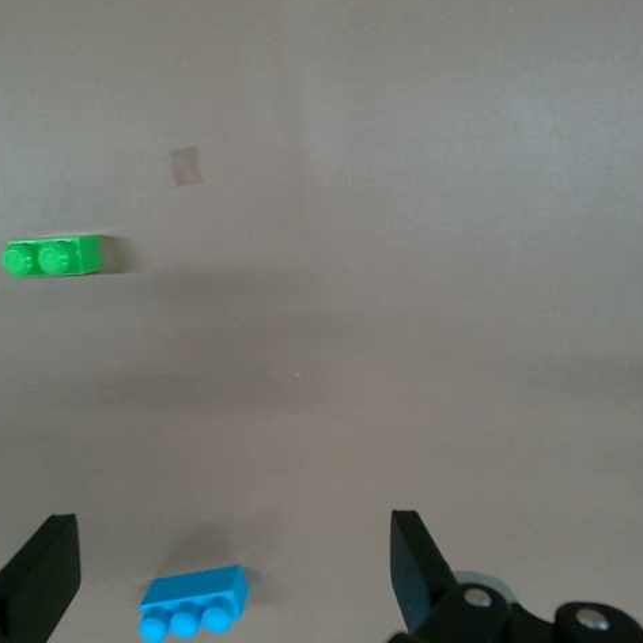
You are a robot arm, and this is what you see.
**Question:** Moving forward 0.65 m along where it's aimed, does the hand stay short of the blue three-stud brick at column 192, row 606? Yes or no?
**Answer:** No.

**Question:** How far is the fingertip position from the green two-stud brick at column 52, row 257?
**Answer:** Looks like 0.323 m.

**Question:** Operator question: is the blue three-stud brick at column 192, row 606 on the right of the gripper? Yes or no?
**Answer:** No.

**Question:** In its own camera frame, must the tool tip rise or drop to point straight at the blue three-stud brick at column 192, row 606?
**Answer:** Shift down.

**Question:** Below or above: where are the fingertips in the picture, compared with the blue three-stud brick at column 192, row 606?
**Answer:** The fingertips appear above the blue three-stud brick at column 192, row 606 in the picture.

